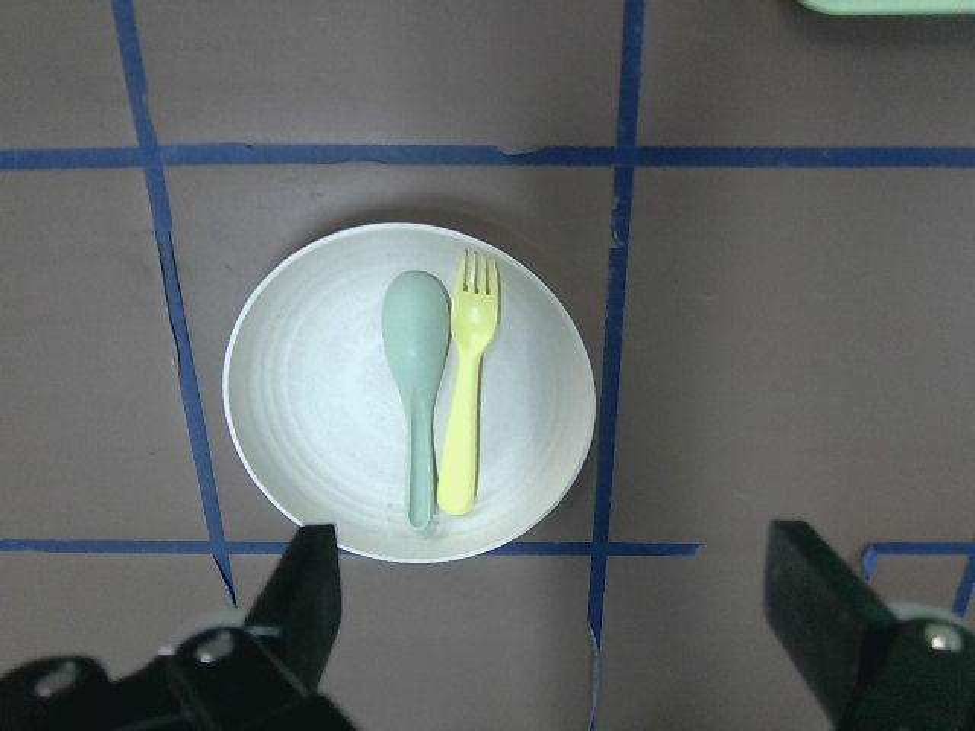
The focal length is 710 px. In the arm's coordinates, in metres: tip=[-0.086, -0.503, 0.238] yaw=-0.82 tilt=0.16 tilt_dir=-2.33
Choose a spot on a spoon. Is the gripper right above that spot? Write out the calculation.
Spoon: at (415, 305)
Going straight down, the gripper lands at: (526, 283)
Gap right in the picture ≈ -0.059 m
Gap up in the picture ≈ -0.013 m
Picture right, in the arm's axes = (cos(yaw), sin(yaw)) = (cos(-0.82), sin(-0.82)) = (0.682, -0.731)
Picture up, in the arm's axes = (-sin(yaw), cos(yaw)) = (0.731, 0.682)
Move = gap right × picture right + gap up × picture up = -0.059 × (0.682, -0.731) + (-0.013) × (0.731, 0.682) = (-0.050, 0.034) m
Goal = tip + move = (-0.086, -0.503) + (-0.050, 0.034) = (-0.136, -0.469) m
Length of the move = √((-0.050)² + 0.034²) = 0.060 m
Lined up (within 0.02 m)? 0.060 ≥ 0.02, so no
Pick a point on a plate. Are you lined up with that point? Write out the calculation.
Plate: at (316, 422)
Going straight down, the gripper lands at: (526, 283)
Gap right in the picture ≈ -0.122 m
Gap up in the picture ≈ -0.085 m
Picture right, in the arm's axes = (cos(yaw), sin(yaw)) = (cos(-0.82), sin(-0.82)) = (0.682, -0.731)
Picture up, in the arm's axes = (-sin(yaw), cos(yaw)) = (0.731, 0.682)
Move = gap right × picture right + gap up × picture up = -0.122 × (0.682, -0.731) + (-0.085) × (0.731, 0.682) = (-0.145, 0.031) m
Goal = tip + move = (-0.086, -0.503) + (-0.145, 0.031) = (-0.231, -0.472) m
Length of the move = √((-0.145)² + 0.031²) = 0.148 m
Lined up (within 0.02 m)? 0.148 ≥ 0.02, so no
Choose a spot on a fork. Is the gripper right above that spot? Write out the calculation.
Fork: at (479, 288)
Going straight down, the gripper lands at: (526, 283)
Gap right in the picture ≈ -0.025 m
Gap up in the picture ≈ -0.004 m
Picture right, in the arm's axes = (cos(yaw), sin(yaw)) = (cos(-0.82), sin(-0.82)) = (0.682, -0.731)
Picture up, in the arm's axes = (-sin(yaw), cos(yaw)) = (0.731, 0.682)
Move = gap right × picture right + gap up × picture up = -0.025 × (0.682, -0.731) + (-0.004) × (0.731, 0.682) = (-0.020, 0.016) m
Goal = tip + move = (-0.086, -0.503) + (-0.020, 0.016) = (-0.106, -0.487) m
Length of the move = √((-0.020)² + 0.016²) = 0.026 m
Lined up (within 0.02 m)? 0.026 ≥ 0.02, so no
